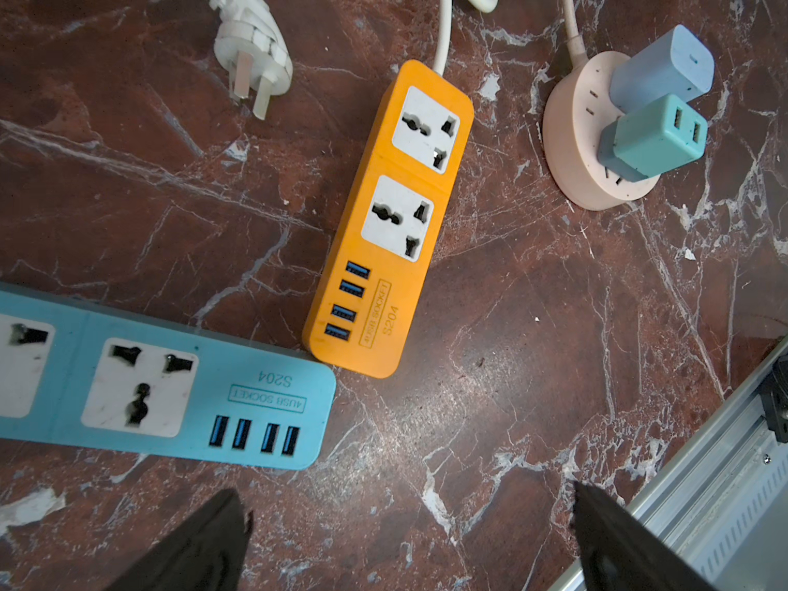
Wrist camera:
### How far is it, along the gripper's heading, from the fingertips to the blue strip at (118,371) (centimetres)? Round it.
5 centimetres

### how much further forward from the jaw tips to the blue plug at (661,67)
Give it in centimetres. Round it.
20 centimetres

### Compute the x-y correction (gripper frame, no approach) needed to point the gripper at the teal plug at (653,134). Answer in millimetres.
147 millimetres to the right, 82 millimetres up

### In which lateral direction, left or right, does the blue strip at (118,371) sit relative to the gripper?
Left

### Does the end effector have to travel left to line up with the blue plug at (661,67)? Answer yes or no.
No

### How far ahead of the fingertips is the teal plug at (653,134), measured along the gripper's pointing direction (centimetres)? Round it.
17 centimetres

